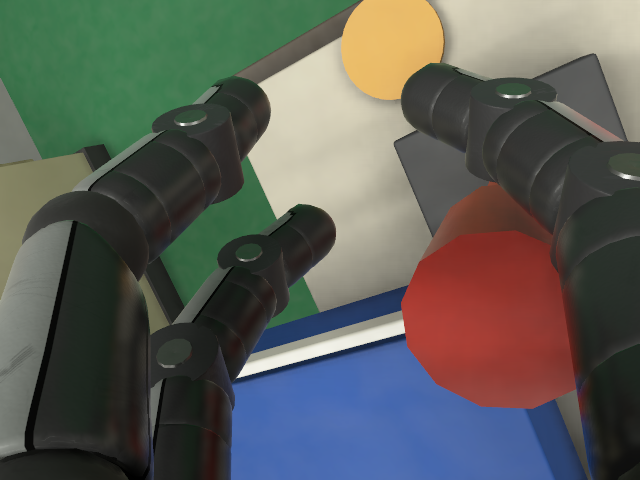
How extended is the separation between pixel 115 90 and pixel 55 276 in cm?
147.6

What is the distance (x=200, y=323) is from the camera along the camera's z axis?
11.2 cm

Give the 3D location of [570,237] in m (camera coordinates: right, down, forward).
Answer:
(0.034, 0.000, 0.072)

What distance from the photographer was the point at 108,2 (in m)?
1.329

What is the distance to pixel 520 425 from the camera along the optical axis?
253mm

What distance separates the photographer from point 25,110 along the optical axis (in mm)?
1523

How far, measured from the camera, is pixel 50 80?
4.794 feet

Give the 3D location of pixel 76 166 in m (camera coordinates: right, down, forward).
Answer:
(-0.627, -0.189, 1.364)

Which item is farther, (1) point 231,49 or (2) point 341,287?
(1) point 231,49

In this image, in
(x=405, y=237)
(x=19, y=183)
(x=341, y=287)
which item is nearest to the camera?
(x=405, y=237)

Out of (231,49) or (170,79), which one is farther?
(170,79)

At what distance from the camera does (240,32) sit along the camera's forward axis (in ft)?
4.031

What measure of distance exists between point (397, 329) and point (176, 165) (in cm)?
17.0

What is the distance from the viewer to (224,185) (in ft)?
0.361

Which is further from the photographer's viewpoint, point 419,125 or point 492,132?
point 419,125

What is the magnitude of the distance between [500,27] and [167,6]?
1.179 metres

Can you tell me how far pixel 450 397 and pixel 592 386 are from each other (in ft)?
0.720

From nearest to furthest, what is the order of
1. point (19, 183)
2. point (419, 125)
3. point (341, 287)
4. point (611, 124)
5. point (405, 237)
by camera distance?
point (419, 125) → point (611, 124) → point (405, 237) → point (341, 287) → point (19, 183)

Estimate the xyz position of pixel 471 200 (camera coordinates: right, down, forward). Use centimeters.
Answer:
(3.9, -1.0, 13.8)

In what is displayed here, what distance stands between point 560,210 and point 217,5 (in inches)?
51.09

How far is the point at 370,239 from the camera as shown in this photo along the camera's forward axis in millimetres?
350

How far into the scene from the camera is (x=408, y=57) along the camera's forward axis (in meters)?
0.303

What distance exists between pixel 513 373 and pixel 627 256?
0.180 feet
